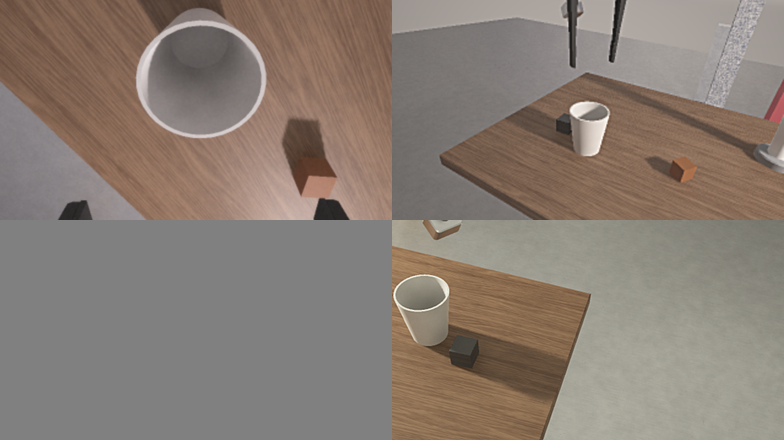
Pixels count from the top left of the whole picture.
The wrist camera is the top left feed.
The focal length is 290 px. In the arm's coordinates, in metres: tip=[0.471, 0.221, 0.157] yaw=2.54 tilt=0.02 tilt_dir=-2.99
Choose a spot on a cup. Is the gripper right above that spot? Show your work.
Cup: at (201, 76)
Spot straight below the gripper: (198, 40)
Offset right in the image ≈ 0.002 m
Offset up in the image ≈ -0.030 m
Image right, in the arm's axes = (cos(yaw), sin(yaw)) = (cos(2.54), sin(2.54)) = (-0.824, 0.566)
Image up, in the arm's axes = (-sin(yaw), cos(yaw)) = (-0.566, -0.824)
Move = offset right × image right + offset up × image up = 0.002 × (-0.824, 0.566) + (-0.030) × (-0.566, -0.824) = (0.015, 0.026) m
New position = tip + move = (0.471, 0.221) + (0.015, 0.026) = (0.486, 0.247) m
Length of the move = √(0.015² + 0.026²) = 0.030 m
Lined up (within 0.02 m)? 0.030 ≥ 0.02, so no
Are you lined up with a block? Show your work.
Block: at (314, 178)
Spot straight below the gripper: (198, 40)
Offset right in the image ≈ 0.131 m
Offset up in the image ≈ -0.153 m
Image right, in the arm's axes = (cos(yaw), sin(yaw)) = (cos(2.54), sin(2.54)) = (-0.824, 0.566)
Image up, in the arm's axes = (-sin(yaw), cos(yaw)) = (-0.566, -0.824)
Move = offset right × image right + offset up × image up = 0.131 × (-0.824, 0.566) + (-0.153) × (-0.566, -0.824) = (-0.021, 0.200) m
New position = tip + move = (0.471, 0.221) + (-0.021, 0.200) = (0.450, 0.421) m
Length of the move = √((-0.021)² + 0.200²) = 0.201 m
Lined up (within 0.02 m)? 0.201 ≥ 0.02, so no
